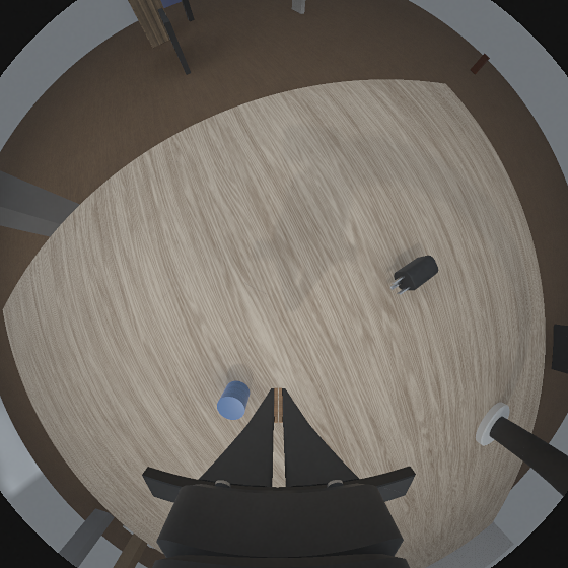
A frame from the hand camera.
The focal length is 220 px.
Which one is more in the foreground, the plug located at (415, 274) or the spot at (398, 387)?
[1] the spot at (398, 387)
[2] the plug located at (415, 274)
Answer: [2] the plug located at (415, 274)
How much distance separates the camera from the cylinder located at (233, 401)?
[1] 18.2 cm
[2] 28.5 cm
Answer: [1] 18.2 cm
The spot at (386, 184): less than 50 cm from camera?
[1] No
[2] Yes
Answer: [2] Yes
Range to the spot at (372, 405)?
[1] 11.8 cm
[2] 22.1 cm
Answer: [2] 22.1 cm
